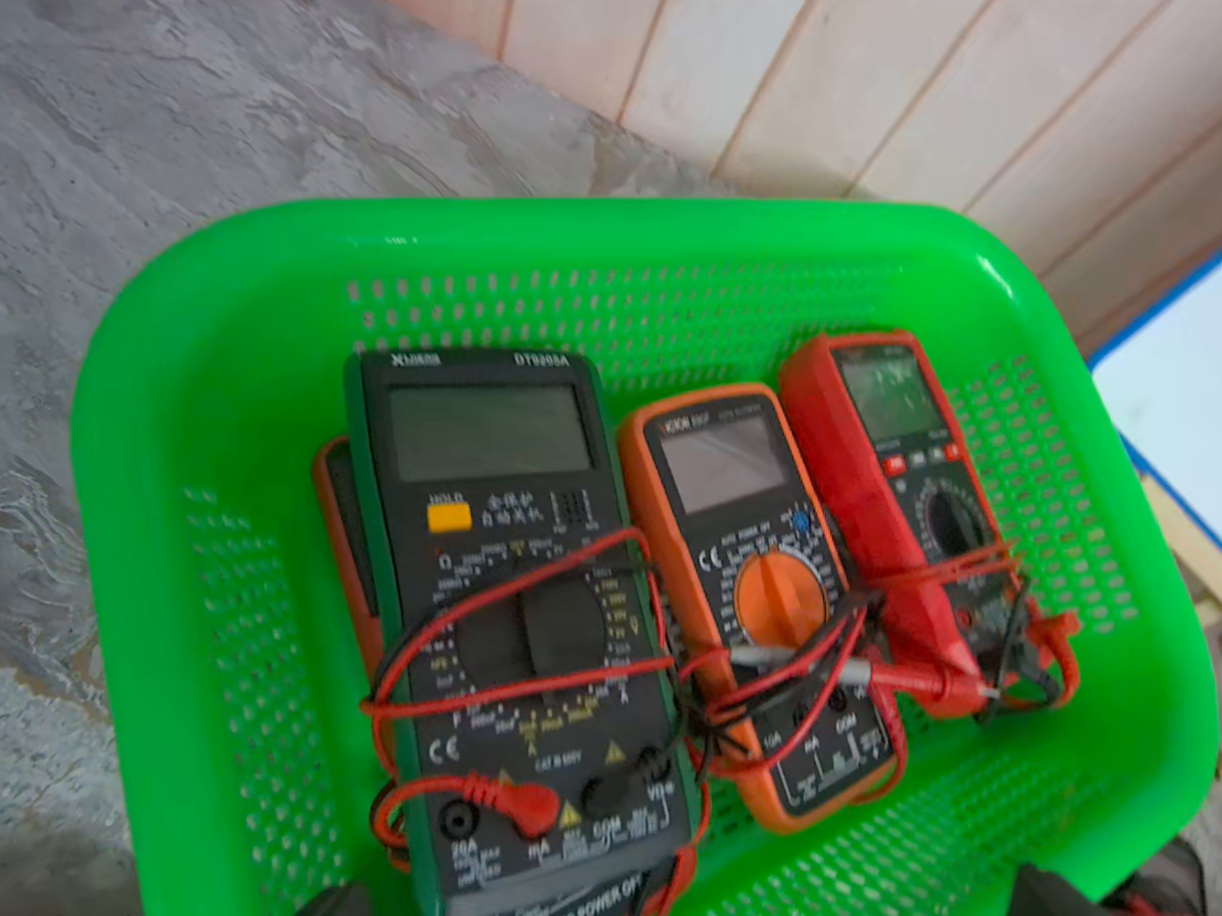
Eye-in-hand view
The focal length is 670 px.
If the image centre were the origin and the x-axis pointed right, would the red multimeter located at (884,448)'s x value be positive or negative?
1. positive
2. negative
1
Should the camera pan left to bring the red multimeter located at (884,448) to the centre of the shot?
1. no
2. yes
1
